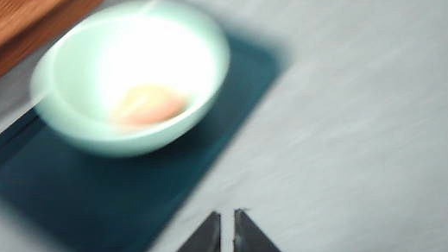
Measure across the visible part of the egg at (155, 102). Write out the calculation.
Actual size ≈ 6.2 cm
Opposite edges: (113, 110), (184, 98)
Size in the image = sqrt((184 - 113)^2 + (110 - 98)^2) = 72 px
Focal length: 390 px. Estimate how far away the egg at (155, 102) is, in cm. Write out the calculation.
Depth = focal length * actual size / size in the image = 390 * 6.2 / 72 = 33.6 cm
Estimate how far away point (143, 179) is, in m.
0.309
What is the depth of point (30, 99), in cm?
35.8
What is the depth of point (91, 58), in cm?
32.8
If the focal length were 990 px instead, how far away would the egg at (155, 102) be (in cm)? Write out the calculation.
Depth = focal length * actual size / size in the image = 990 * 6.2 / 72 = 85.2 cm
